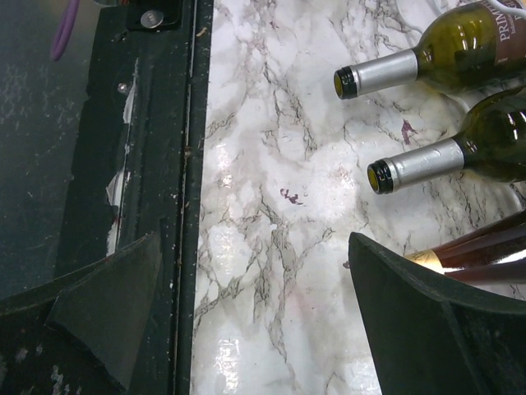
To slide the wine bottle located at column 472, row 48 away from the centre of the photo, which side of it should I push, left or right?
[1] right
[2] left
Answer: 2
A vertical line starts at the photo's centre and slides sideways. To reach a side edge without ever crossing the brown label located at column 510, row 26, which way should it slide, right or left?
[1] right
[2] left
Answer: 2
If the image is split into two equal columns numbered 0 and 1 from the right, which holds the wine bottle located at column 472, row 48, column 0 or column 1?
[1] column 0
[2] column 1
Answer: 1
